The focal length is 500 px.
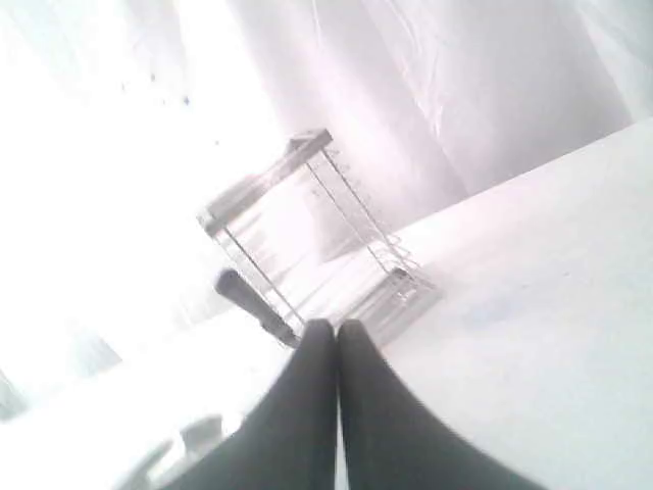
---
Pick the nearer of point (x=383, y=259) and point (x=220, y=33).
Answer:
point (x=383, y=259)
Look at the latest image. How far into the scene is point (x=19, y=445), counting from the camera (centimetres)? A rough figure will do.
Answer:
93
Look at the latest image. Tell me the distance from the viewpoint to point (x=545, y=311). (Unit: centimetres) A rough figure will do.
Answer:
41
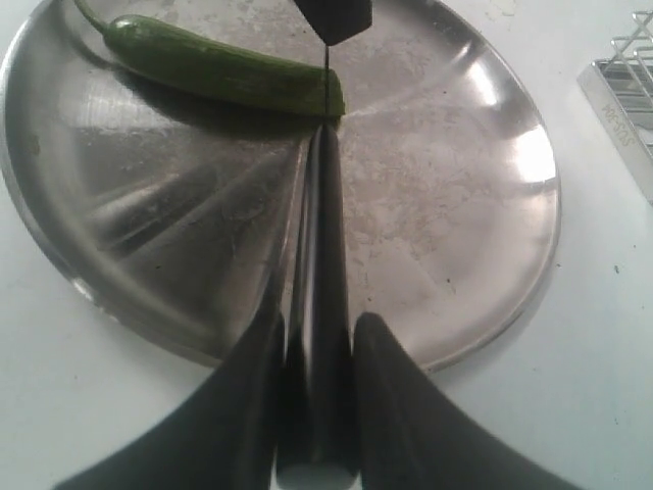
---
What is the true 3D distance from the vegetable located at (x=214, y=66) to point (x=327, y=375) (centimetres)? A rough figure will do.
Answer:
16
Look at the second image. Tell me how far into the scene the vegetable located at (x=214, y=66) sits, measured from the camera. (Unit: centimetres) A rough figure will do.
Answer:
22
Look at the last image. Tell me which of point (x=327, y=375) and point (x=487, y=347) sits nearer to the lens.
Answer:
point (x=327, y=375)
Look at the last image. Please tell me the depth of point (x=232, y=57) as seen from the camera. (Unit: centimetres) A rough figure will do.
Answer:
22
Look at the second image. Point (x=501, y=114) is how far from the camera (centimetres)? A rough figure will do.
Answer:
28
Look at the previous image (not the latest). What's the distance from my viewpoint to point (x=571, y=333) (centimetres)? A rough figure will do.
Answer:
38
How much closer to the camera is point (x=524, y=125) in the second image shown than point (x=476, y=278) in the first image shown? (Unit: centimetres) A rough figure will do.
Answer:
23
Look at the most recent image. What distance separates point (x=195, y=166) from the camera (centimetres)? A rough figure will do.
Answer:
22
